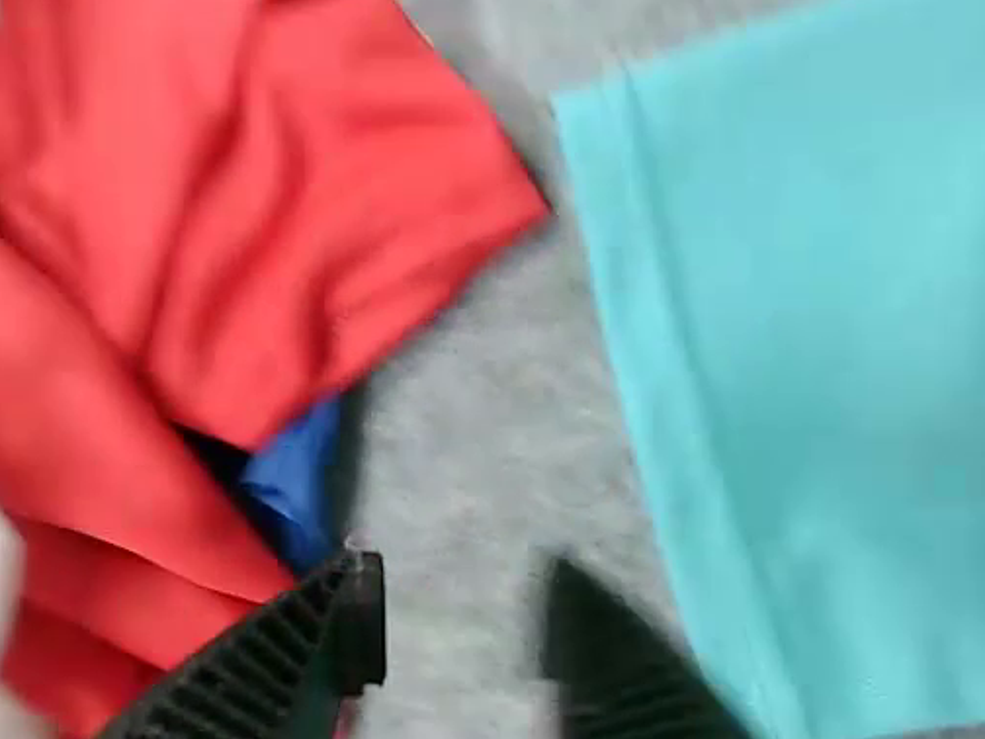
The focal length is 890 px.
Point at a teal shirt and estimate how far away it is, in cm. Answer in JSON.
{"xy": [845, 339], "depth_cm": 19.5}
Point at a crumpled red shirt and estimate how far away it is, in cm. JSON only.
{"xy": [202, 259], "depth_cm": 22.0}
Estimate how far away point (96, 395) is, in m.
0.21
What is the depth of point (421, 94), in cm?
21.4
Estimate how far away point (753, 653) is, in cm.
19.7
